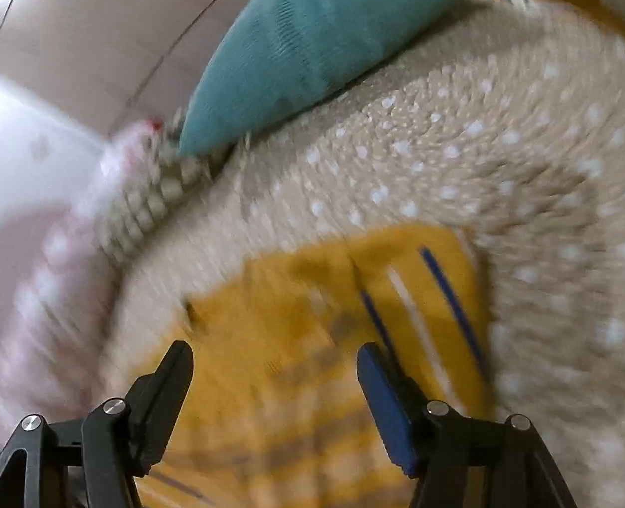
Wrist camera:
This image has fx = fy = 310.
The surface at (297, 167) to the surface at (124, 341), how far? approx. 0.471 metres
What distance separates the surface at (363, 246) from the surface at (346, 134)? approx. 0.147 metres
Need depth of the surface at (491, 270) from the camera. approx. 0.160 metres
please estimate depth for the surface at (124, 341) approx. 0.501 metres
